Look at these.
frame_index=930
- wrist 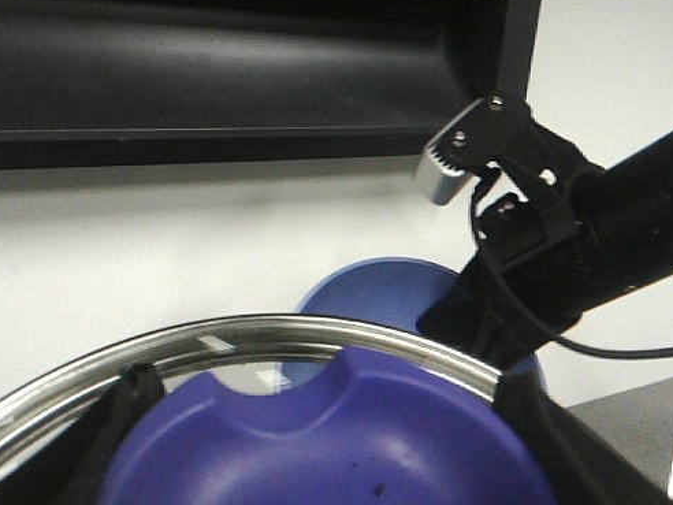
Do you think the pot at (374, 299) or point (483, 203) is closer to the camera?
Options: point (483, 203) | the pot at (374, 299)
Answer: the pot at (374, 299)
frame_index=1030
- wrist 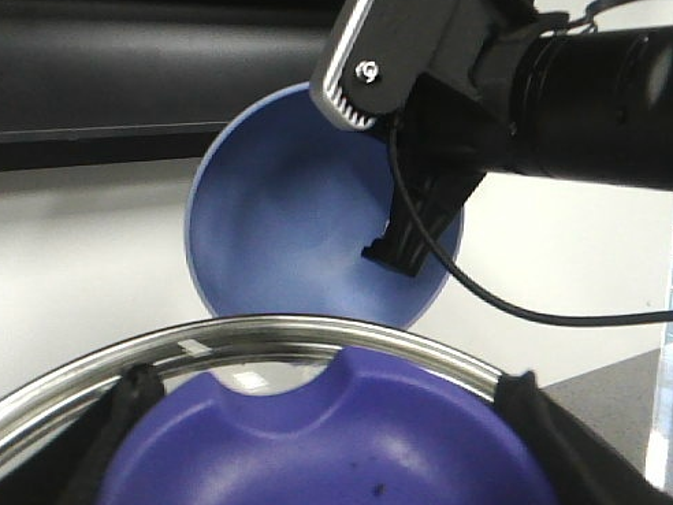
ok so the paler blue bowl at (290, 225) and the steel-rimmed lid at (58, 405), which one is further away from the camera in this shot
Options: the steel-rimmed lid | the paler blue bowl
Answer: the paler blue bowl
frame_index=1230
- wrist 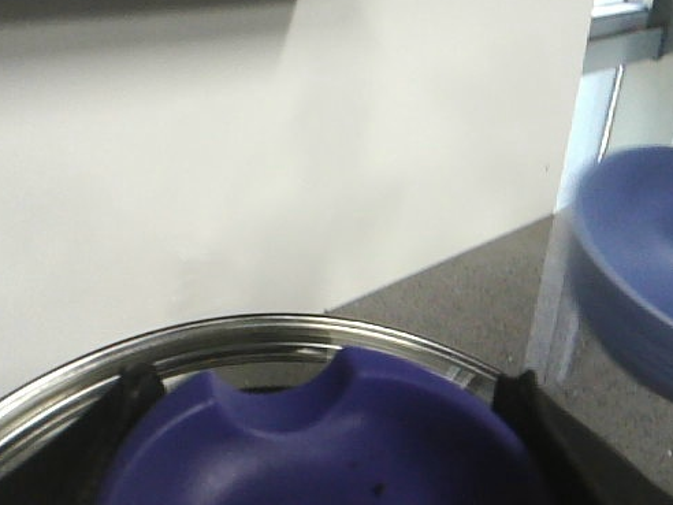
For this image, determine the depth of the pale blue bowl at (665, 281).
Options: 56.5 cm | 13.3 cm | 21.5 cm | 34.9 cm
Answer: 34.9 cm
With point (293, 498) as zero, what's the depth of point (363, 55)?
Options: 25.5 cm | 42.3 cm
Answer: 42.3 cm
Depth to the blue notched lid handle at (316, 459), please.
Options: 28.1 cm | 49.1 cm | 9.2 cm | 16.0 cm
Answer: 9.2 cm
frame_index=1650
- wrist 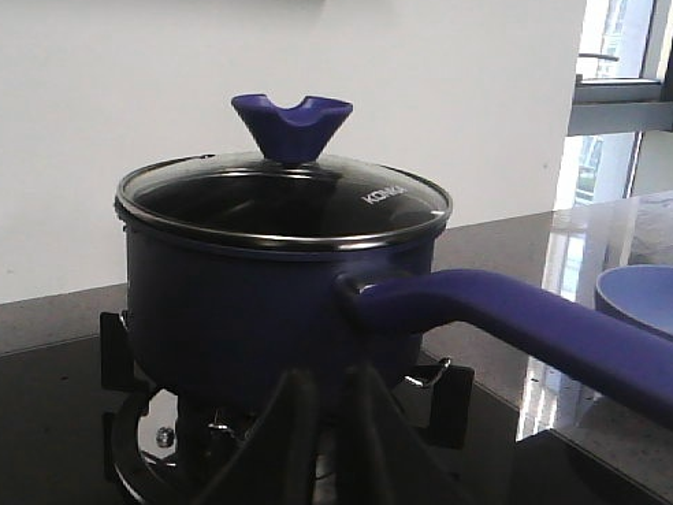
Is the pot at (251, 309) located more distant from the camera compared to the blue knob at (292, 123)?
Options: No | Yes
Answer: No
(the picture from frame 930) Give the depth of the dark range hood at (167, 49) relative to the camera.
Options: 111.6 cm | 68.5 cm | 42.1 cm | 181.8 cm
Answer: 42.1 cm
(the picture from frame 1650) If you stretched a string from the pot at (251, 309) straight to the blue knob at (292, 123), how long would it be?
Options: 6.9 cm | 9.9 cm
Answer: 9.9 cm
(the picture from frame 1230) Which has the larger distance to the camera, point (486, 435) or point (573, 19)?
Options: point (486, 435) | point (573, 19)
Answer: point (573, 19)
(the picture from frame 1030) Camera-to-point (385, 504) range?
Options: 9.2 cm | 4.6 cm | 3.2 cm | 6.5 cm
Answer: 9.2 cm
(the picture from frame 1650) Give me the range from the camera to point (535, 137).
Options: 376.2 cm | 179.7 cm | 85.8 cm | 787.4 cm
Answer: 85.8 cm
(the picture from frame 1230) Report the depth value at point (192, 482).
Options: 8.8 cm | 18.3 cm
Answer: 8.8 cm
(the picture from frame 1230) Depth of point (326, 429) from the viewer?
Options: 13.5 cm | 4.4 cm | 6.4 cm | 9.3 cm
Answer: 9.3 cm
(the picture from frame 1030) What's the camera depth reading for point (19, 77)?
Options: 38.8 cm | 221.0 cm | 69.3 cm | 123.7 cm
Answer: 38.8 cm
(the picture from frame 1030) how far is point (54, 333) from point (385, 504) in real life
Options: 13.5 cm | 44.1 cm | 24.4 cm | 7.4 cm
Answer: 44.1 cm
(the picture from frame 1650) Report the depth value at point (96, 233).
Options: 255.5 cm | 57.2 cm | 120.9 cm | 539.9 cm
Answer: 57.2 cm
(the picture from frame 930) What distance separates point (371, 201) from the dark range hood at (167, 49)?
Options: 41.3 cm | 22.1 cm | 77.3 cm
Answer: 22.1 cm
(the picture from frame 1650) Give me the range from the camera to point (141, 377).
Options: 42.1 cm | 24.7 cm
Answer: 42.1 cm
